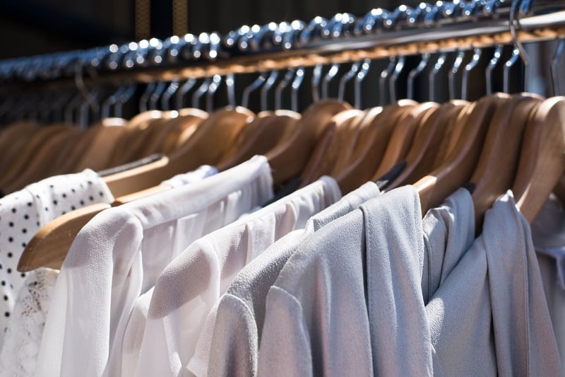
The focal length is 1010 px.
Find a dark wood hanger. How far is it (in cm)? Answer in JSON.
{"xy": [459, 154], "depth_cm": 121.1}
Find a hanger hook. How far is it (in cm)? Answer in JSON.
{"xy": [468, 71], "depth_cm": 149.1}
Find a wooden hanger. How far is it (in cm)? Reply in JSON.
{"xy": [186, 155], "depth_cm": 138.9}
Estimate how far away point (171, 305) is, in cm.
99.7
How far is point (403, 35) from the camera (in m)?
1.334
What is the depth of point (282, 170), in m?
1.349
